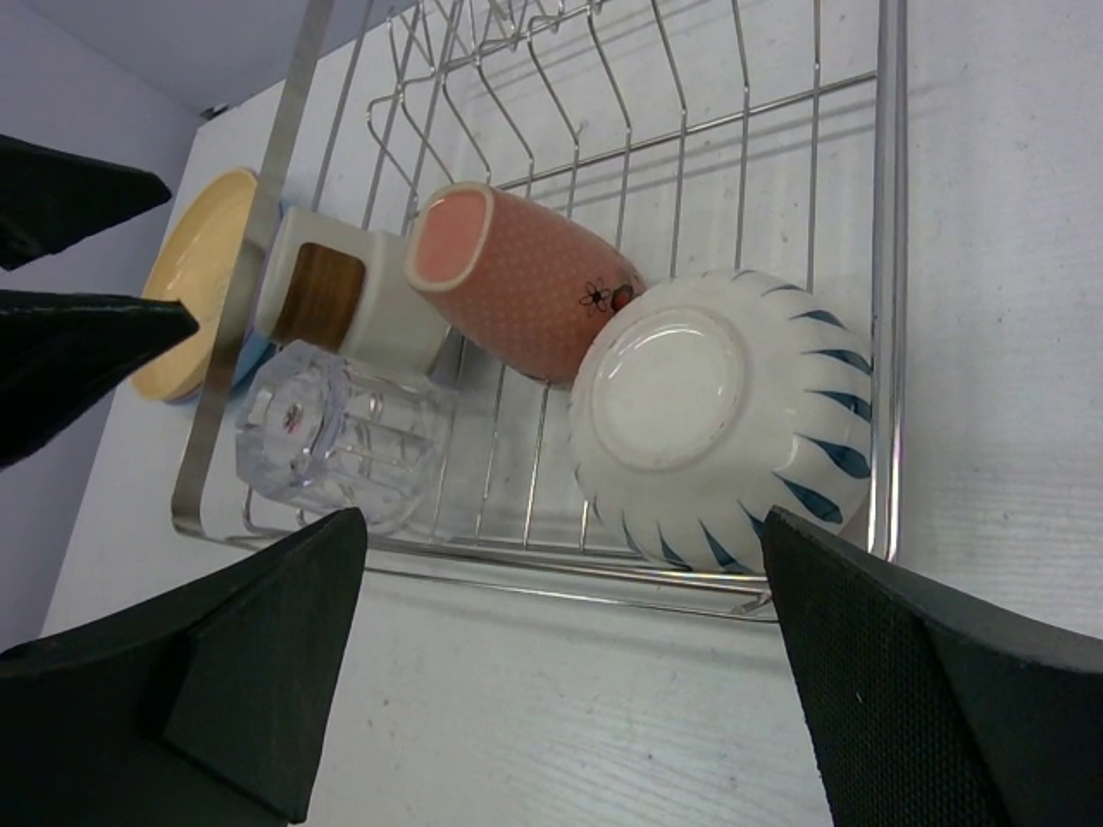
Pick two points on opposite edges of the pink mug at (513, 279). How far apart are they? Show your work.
Physical size ≈ 5.7 cm
Endpoints: (474, 342), (555, 214)
Size in pixels = √((555 − 474)² + (342 − 214)²) = 151 px
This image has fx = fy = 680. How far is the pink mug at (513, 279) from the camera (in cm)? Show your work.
Depth = focal length × physical size / size in pixels = 680 × 5.7 / 151 = 25.7 cm
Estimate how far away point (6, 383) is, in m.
0.211
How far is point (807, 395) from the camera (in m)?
0.195
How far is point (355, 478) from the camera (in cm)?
26.6
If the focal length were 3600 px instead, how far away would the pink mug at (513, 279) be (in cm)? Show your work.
Depth = focal length × physical size / size in pixels = 3600 × 5.7 / 151 = 135.9 cm
